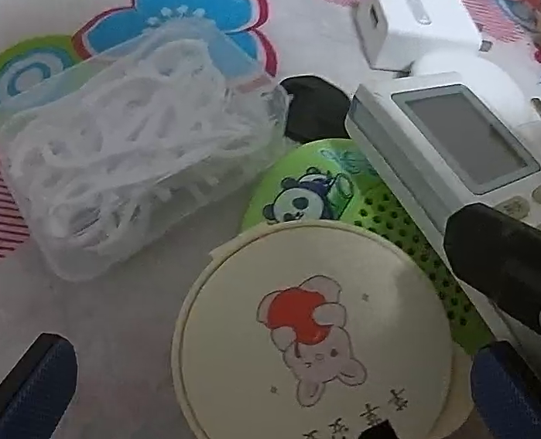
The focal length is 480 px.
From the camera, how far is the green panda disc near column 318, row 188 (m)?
Roughly 0.150 m.
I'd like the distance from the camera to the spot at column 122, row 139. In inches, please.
Roughly 5.4 in from the viewpoint.
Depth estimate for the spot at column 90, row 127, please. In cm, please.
13.6 cm or so.
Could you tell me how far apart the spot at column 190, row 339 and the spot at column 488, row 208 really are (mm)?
Around 77 mm.
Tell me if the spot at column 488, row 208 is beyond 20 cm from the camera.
nope
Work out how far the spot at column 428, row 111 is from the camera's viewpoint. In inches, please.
I'd estimate 5.1 in.
